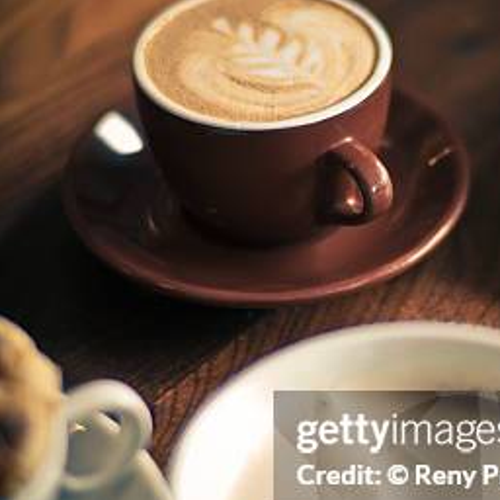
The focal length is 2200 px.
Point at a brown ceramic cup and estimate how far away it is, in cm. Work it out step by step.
Position in the image: (274, 151)
Opposite edges: (145, 131), (381, 161)
Size in the image = √((381 − 145)² + (161 − 131)²) = 238 px
True size ≈ 8.5 cm
Depth = focal length × true size / size in the image = 2200 × 8.5 / 238 = 78.6 cm
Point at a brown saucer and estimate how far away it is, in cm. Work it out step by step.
Position in the image: (264, 274)
Opposite edges: (77, 227), (459, 211)
Size in the image = √((459 − 77)² + (227 − 211)²) = 382 px
True size ≈ 14.2 cm
Depth = focal length × true size / size in the image = 2200 × 14.2 / 382 = 81.8 cm
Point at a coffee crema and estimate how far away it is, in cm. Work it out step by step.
Position in the image: (260, 55)
Opposite edges: (145, 59), (375, 51)
Size in the image = √((375 − 145)² + (59 − 51)²) = 230 px
True size ≈ 8.6 cm
Depth = focal length × true size / size in the image = 2200 × 8.6 / 230 = 82.3 cm
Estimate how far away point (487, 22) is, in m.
0.966
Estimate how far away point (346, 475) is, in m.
0.683
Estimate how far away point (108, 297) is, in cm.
80.7
